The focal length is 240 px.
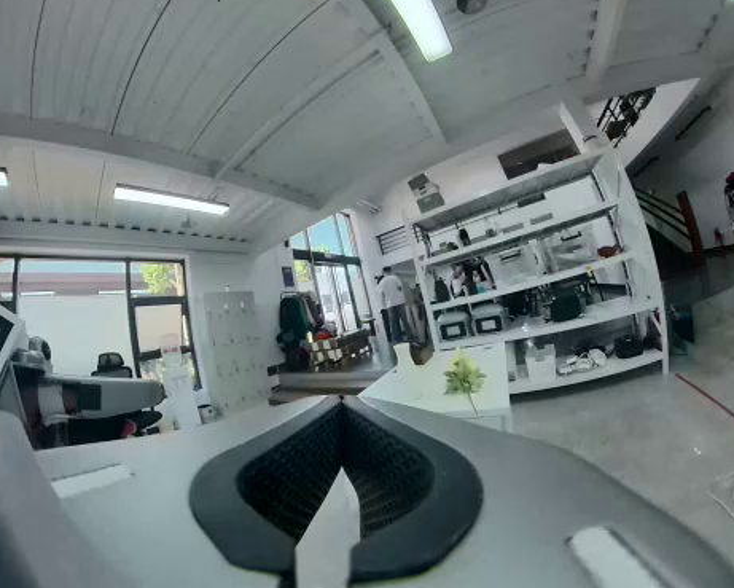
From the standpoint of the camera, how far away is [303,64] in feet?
3.965

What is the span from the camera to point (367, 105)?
5.809 ft

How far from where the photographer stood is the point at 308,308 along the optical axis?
452.4cm

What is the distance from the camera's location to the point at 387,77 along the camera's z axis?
1494mm

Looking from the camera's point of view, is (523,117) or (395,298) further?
(395,298)

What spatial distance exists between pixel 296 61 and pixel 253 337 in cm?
348.7

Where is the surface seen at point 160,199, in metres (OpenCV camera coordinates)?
(-1.871, -0.836, 1.628)

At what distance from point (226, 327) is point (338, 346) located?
1.742m

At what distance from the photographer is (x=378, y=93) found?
164.5 centimetres

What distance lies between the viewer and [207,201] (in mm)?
1982

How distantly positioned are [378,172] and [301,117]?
126.6 cm

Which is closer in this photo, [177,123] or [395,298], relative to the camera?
[177,123]

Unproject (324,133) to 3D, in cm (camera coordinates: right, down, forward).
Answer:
(-38.9, -153.3, 198.0)

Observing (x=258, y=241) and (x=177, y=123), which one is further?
(x=258, y=241)

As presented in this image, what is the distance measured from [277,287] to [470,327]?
367.1 centimetres

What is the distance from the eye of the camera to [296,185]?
276.9cm

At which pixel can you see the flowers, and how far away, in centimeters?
(467, 376), 78.5 centimeters

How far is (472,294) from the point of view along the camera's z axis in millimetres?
2045
